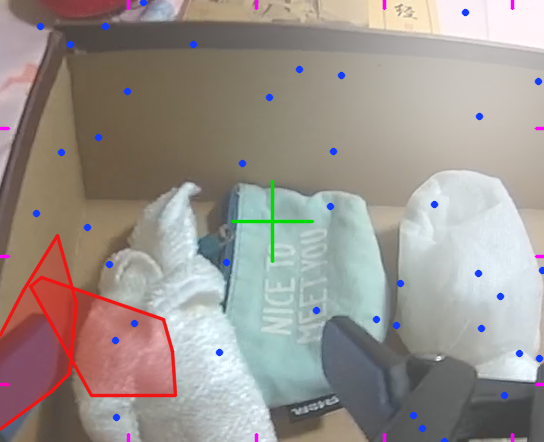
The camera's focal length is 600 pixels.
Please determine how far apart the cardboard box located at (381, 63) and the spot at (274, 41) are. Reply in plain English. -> Roughly 0.047 m.
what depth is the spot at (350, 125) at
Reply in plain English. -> Estimated at 0.268 m.
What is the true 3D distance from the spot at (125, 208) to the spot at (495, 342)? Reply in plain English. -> Just about 0.185 m.
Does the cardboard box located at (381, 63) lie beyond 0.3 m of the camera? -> no
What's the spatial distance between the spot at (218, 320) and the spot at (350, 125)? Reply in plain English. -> Around 0.109 m.
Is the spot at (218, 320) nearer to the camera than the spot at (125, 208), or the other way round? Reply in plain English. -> The closer one is the spot at (218, 320).
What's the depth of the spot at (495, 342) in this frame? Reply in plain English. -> 0.227 m from the camera.
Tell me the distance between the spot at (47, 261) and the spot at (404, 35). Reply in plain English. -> roughly 0.166 m
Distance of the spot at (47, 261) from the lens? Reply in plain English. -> The camera is 0.214 m from the spot at (47, 261).
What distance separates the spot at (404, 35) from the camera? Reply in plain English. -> About 0.232 m from the camera.
